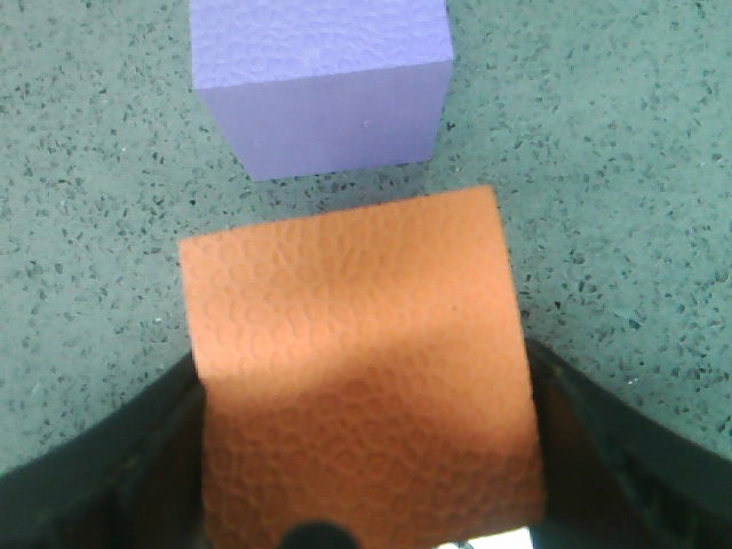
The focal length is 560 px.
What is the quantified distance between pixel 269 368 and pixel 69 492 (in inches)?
1.43

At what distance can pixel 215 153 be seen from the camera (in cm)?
18.7

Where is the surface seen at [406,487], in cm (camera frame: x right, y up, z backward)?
(0.7, -4.0, -9.4)

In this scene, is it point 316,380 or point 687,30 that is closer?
point 316,380

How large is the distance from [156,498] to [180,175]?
12.7 cm

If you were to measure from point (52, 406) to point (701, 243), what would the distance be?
0.667 feet

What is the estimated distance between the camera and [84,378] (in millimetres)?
171

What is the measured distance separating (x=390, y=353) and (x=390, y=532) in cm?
2.9

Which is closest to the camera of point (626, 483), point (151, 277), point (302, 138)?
point (626, 483)

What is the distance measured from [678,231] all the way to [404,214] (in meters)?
0.12

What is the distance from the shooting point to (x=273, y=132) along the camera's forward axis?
5.93 inches

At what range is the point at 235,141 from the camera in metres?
0.15

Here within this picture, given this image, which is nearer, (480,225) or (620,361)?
(480,225)

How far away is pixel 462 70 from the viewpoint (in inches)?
7.56

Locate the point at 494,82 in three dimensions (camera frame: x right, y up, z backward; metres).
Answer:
(0.043, 0.056, -0.190)

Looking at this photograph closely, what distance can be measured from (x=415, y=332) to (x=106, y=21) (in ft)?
0.57

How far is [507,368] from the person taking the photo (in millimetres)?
97

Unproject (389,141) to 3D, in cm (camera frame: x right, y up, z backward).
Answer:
(0.7, 3.2, -16.5)

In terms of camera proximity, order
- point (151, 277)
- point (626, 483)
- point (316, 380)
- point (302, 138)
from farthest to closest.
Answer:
point (151, 277), point (302, 138), point (316, 380), point (626, 483)

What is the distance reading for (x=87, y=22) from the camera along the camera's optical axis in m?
0.20

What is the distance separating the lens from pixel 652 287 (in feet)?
0.56

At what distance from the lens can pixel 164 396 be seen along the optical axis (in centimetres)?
9.0
